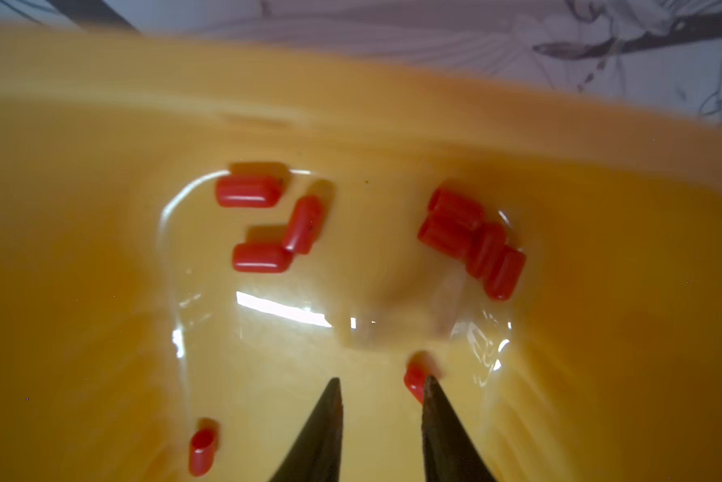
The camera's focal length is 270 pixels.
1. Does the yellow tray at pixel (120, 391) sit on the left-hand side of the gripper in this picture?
yes
